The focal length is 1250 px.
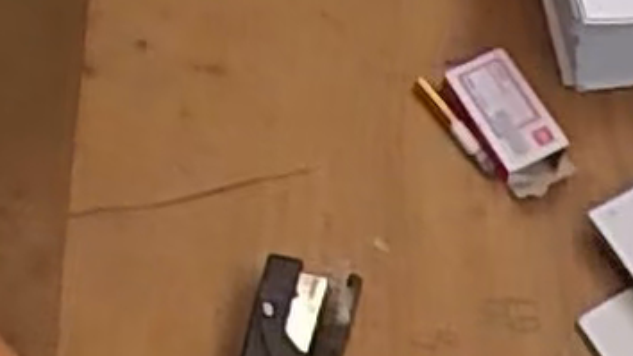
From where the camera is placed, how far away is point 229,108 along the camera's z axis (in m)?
0.696

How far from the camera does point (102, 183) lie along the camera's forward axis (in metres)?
0.670

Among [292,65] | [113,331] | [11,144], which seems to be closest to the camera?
[113,331]

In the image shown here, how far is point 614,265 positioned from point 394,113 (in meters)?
0.145

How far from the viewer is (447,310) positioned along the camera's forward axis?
24.85 inches

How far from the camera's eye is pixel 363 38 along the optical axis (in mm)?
709

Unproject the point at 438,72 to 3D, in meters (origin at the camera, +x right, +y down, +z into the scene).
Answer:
(0.068, -0.058, 0.688)

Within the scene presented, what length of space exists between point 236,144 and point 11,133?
1.164 meters

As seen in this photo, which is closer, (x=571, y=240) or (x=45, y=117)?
(x=571, y=240)

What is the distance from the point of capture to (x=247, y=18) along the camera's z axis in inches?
28.43

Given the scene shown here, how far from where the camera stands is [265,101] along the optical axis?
69.7 cm

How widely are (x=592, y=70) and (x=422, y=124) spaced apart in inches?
3.82

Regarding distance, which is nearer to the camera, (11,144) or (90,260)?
(90,260)

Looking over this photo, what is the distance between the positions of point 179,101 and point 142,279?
0.354ft

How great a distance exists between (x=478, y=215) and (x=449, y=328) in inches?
2.65

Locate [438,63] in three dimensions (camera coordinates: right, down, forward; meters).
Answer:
(0.068, -0.064, 0.690)

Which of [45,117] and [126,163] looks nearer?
[126,163]

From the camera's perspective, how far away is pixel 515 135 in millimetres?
663

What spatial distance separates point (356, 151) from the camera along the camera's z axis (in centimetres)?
67.9

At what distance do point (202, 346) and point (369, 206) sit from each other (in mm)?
114

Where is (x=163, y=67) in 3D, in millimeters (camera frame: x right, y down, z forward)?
(-85, -62, 704)

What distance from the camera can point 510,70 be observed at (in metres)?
0.674

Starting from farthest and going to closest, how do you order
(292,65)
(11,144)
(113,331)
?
(11,144) > (292,65) > (113,331)
